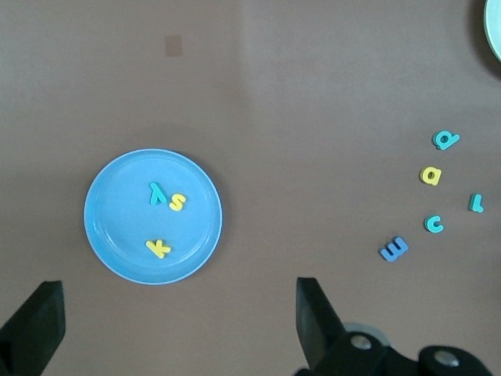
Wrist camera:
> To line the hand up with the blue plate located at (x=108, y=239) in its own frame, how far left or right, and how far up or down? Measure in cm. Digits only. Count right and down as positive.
-13.6, 12.2
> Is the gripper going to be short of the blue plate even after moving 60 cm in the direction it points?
No
